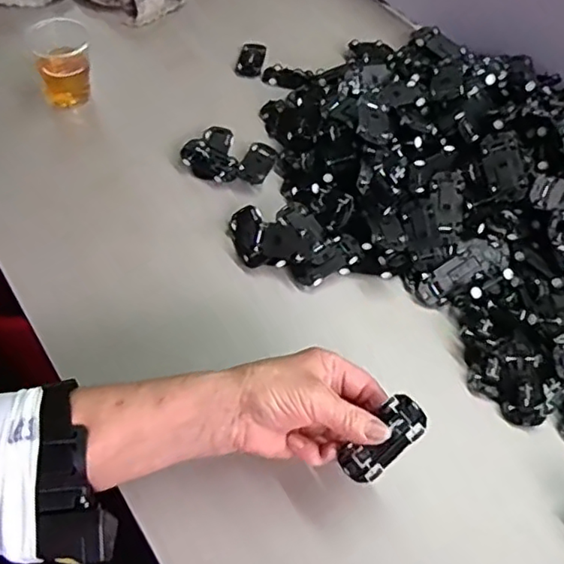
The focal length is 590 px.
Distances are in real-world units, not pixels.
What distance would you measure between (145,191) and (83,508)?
1.042ft

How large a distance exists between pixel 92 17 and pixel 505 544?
29.18 inches

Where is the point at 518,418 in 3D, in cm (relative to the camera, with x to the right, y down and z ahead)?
(18.5, 10.7, 47.2)

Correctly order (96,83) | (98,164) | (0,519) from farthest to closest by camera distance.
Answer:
(96,83)
(98,164)
(0,519)

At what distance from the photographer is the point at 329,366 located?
413mm

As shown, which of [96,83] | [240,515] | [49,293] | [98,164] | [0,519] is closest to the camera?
[0,519]

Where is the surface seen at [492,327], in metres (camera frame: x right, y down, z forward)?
(0.179, 0.038, 0.509)

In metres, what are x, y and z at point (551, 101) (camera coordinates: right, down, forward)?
(0.257, -0.172, 0.566)

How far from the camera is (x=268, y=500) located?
0.423m

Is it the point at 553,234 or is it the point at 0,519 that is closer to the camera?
the point at 0,519

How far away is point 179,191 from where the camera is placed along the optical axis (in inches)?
22.82

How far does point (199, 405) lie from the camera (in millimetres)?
382

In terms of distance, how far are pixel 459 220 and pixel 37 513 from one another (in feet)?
1.348

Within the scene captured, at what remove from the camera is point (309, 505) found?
0.428m

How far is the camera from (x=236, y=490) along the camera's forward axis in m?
0.421

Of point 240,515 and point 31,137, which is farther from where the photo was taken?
point 31,137

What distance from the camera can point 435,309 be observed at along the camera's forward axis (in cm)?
53.0

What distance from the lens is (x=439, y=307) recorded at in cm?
53.0

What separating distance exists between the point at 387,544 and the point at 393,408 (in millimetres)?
101

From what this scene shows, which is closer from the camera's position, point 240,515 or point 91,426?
point 91,426

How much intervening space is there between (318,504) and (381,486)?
0.049 meters

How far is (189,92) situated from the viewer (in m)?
0.668

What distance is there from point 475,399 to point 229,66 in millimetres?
474
